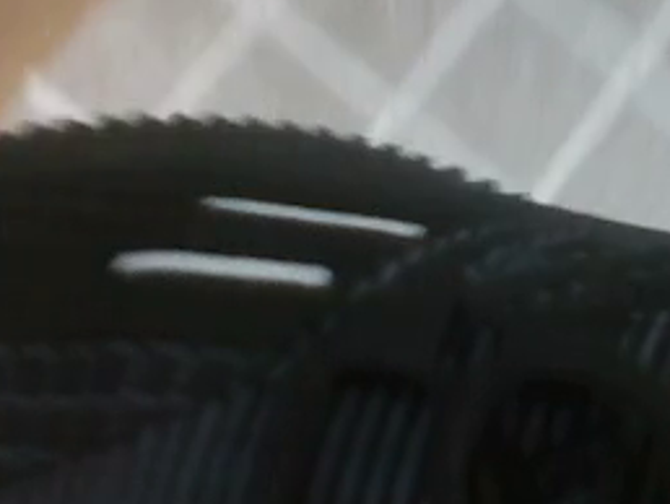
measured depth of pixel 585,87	36.9 centimeters
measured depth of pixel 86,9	34.9 centimeters
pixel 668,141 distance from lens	36.8 centimeters
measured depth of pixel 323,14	36.4 centimeters
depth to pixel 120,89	35.4 centimeters
